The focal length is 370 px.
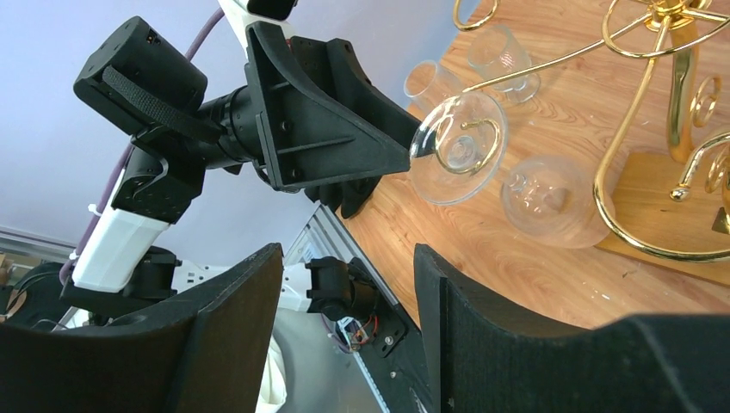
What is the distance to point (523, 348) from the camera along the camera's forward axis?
0.048 m

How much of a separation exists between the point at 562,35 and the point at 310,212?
0.618m

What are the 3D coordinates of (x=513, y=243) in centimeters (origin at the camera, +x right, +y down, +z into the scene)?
(21.3, 5.4, 51.7)

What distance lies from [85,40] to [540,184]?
2.315 ft

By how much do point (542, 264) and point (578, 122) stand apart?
0.205m

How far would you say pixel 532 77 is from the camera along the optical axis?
590 mm

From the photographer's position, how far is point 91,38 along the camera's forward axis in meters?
0.560

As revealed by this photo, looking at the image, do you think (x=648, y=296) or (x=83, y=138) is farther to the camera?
(x=83, y=138)

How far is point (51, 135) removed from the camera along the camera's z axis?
598 mm

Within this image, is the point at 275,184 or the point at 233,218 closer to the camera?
the point at 275,184

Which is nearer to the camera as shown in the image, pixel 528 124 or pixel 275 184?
pixel 275 184

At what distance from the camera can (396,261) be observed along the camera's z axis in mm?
664

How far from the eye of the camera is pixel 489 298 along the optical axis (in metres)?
0.091

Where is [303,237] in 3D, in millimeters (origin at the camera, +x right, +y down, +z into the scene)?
(-142, 80, 909)

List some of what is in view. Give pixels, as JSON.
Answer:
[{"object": "glass", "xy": [547, 200]}]

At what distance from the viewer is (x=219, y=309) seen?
0.084m

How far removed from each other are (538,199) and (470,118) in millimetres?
351

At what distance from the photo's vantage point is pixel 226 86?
2.225ft
